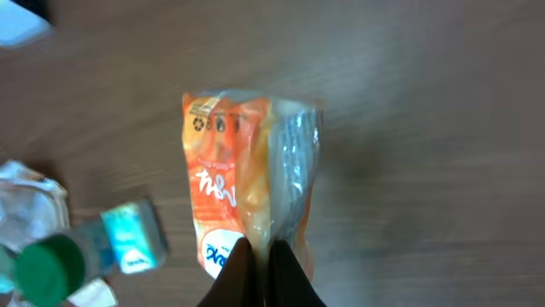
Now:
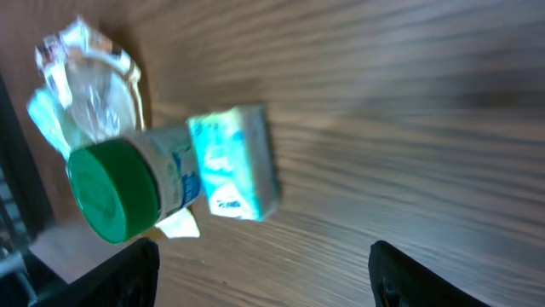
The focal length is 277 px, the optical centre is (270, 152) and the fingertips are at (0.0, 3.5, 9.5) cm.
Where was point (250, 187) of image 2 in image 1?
[146, 246]
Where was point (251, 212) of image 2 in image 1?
[150, 263]
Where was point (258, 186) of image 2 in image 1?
[151, 244]
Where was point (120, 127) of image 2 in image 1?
[44, 231]
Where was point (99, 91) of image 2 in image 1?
[26, 209]
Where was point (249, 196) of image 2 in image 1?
[146, 252]
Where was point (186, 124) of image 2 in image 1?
[100, 216]
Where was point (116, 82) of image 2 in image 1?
[42, 200]
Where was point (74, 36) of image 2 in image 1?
[6, 173]
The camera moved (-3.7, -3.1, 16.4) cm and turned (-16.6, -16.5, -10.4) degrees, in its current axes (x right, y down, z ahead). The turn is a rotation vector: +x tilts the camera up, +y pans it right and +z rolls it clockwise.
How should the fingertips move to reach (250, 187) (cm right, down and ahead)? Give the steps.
Same point in image 1: (146, 246)
Lens distortion: small
Without the rotation = (146, 246) rotated by (16.6, 16.5, 10.4) degrees = (230, 144)
Disparity in y = 144 - 187 = -43 px
Pixels from centre = 144 - 152 = -8 px
Depth = (focal length * move down - pixels from centre * move ahead) / disparity = (277 * (-3.1) - (-8) * 16.4) / (-43) = (-858.7 - (-131.2)) / (-43) = -727.5 / (-43) = 16.9 cm
Right of the camera = (x - centre x) * depth / focal length = (250 - 270) * 16.9 / 277 = -1.2 cm
Down from the camera = (y - centre y) * depth / focal length = (187 - 152) * 16.9 / 277 = 2.1 cm
Offset = (right, down, depth) - fingertips = (-1.2, 2.1, 16.9) - (0.0, 3.5, 9.5) = (-1.2, -1.4, 7.4) cm
Would the fingertips close on that exact spot? no
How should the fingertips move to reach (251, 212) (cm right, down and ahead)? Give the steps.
Same point in image 1: (150, 263)
Lens distortion: small
Without the rotation = (150, 263) rotated by (16.6, 16.5, 10.4) degrees = (232, 159)
Disparity in y = 159 - 212 = -53 px
Pixels from centre = 159 - 152 = 7 px
Depth = (focal length * move down - pixels from centre * move ahead) / disparity = (277 * (-3.1) - 7 * 16.4) / (-53) = (-858.7 - 114.8) / (-53) = -973.5 / (-53) = 18.4 cm
Right of the camera = (x - centre x) * depth / focal length = (251 - 270) * 18.4 / 277 = -1.3 cm
Down from the camera = (y - centre y) * depth / focal length = (212 - 152) * 18.4 / 277 = 4.0 cm
Offset = (right, down, depth) - fingertips = (-1.3, 4.0, 18.4) - (0.0, 3.5, 9.5) = (-1.3, 0.5, 8.9) cm
Would the fingertips close on that exact spot? no
